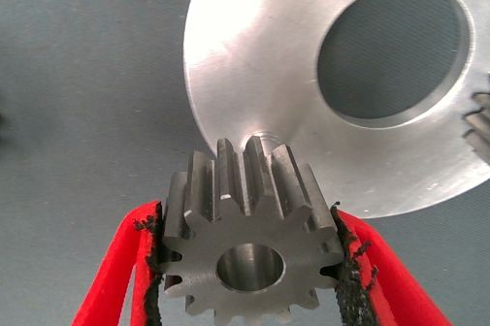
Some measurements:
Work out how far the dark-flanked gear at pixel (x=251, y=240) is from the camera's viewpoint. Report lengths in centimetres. 8.0 centimetres.
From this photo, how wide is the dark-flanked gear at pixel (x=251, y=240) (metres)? 0.036 metres.
